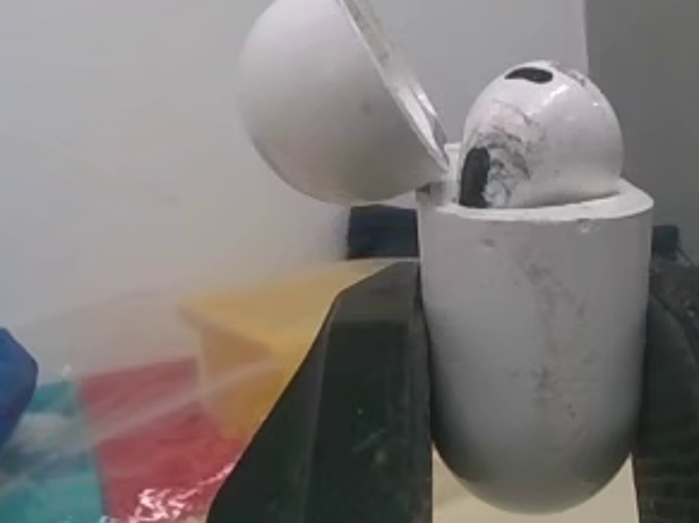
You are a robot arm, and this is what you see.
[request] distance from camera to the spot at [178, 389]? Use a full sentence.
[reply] The spot at [178, 389] sits 20.1 inches from the camera.
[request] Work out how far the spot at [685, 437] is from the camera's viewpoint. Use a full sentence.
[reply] The camera is separated from the spot at [685, 437] by 2.8 inches.
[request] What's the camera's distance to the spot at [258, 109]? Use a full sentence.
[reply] Measured from the camera, the spot at [258, 109] is 3.1 inches away.
